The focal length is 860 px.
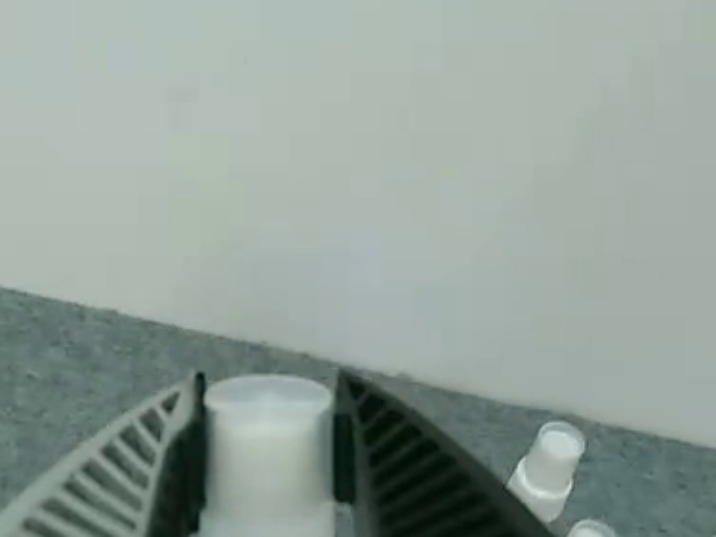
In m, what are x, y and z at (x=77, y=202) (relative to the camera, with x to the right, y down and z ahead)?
(-0.151, -0.035, 0.454)

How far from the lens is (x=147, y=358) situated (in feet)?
1.512

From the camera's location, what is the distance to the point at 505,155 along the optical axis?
0.462 meters

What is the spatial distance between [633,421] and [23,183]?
15.86 inches

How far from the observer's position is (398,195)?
0.470 m

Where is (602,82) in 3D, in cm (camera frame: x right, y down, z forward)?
(12.4, -9.5, 44.4)

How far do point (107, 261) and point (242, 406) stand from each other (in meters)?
0.368

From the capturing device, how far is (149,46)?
41.4 centimetres

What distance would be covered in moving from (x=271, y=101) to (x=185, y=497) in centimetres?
34.6

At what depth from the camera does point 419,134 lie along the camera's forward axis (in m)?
0.452

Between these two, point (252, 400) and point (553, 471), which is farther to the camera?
point (553, 471)

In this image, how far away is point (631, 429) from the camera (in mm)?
573

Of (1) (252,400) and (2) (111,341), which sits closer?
(1) (252,400)

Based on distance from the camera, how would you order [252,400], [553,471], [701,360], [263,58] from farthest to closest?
1. [701,360]
2. [263,58]
3. [553,471]
4. [252,400]

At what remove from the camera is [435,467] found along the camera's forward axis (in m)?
0.104

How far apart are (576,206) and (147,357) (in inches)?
9.85

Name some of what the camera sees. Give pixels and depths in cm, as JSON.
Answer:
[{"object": "pale wall", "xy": [284, 48], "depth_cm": 42.2}]

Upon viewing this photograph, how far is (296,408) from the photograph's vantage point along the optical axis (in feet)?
0.416
